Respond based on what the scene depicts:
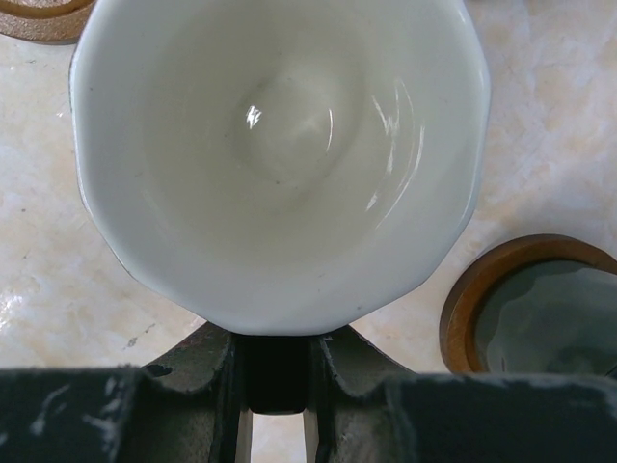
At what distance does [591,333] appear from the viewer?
0.167m

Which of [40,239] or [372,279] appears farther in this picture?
[40,239]

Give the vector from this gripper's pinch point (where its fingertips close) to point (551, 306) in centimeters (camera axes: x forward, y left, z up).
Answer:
(4.3, -12.0, -1.2)

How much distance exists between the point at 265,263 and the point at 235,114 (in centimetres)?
4.2

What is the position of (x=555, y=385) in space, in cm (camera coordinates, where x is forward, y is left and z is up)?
(3.4, -2.0, -1.3)

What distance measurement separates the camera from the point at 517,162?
224mm

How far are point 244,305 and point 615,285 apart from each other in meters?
0.179

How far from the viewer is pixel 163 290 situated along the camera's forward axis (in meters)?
0.087

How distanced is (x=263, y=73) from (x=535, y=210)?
18.7 cm

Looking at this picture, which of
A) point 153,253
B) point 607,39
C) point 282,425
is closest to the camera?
point 153,253

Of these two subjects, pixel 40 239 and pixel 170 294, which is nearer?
pixel 170 294

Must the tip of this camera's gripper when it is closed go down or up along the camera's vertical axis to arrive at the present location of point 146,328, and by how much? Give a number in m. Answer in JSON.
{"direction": "down", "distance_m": 0.034}

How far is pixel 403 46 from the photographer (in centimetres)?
8.4

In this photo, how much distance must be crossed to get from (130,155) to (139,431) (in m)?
0.065

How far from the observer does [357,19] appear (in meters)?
0.086

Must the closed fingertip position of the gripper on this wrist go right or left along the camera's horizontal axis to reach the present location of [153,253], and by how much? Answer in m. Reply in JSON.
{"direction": "left", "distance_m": 0.023}

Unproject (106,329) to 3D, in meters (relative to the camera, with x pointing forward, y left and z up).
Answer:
(0.234, 0.116, -0.056)

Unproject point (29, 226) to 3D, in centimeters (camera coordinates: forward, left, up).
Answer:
(21.6, 15.0, 0.3)

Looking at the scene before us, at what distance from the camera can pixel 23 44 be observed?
0.193 m

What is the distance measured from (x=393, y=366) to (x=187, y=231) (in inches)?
2.05

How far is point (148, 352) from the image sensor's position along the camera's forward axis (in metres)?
0.240

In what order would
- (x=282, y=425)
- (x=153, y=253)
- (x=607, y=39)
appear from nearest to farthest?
(x=153, y=253)
(x=607, y=39)
(x=282, y=425)

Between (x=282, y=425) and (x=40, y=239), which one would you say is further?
(x=282, y=425)

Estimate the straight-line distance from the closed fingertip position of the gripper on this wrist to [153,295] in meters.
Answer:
0.114

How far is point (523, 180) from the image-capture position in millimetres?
227

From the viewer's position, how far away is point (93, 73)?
0.246ft
